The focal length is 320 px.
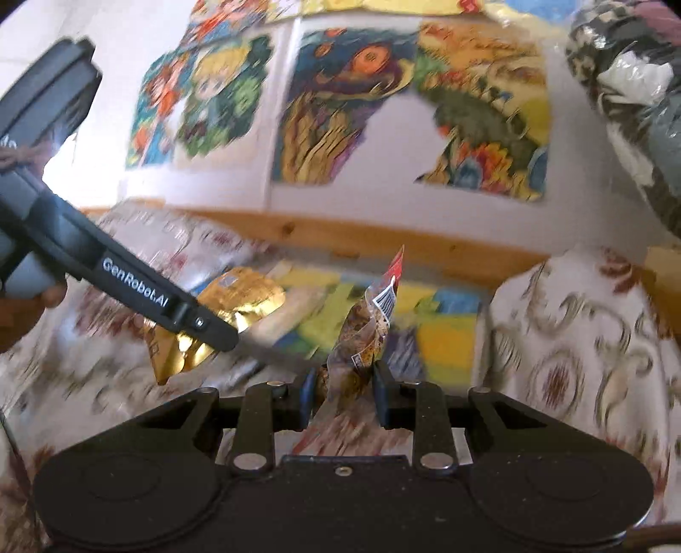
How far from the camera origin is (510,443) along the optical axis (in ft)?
0.186

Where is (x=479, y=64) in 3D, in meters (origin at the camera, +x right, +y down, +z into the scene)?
(0.253, -0.430, 0.440)

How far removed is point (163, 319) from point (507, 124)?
582 millimetres

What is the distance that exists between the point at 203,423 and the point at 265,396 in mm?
21

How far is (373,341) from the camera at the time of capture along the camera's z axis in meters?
0.137

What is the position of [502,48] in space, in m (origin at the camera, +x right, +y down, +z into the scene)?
(0.303, -0.471, 0.417)

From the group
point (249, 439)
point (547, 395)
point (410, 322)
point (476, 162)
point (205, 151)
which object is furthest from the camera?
point (205, 151)

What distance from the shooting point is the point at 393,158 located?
53.2cm

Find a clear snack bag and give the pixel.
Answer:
(365, 323)

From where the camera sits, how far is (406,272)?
0.494 m

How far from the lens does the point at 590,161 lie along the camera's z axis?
416mm

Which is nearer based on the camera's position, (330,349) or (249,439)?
(249,439)

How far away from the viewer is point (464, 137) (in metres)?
0.485

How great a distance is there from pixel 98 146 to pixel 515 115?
1.228 m

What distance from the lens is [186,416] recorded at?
0.072m

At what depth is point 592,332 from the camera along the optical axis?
21.4 centimetres

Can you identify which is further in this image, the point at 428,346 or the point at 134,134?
the point at 134,134

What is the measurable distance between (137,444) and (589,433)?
0.240m
